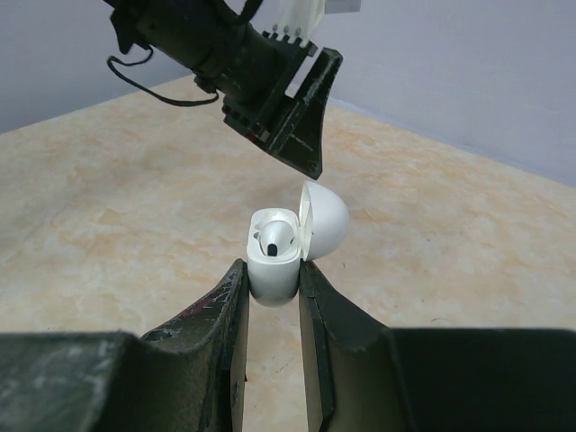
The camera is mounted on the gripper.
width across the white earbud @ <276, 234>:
1.3 centimeters
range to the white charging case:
12.7 centimeters
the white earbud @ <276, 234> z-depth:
13.1 centimeters
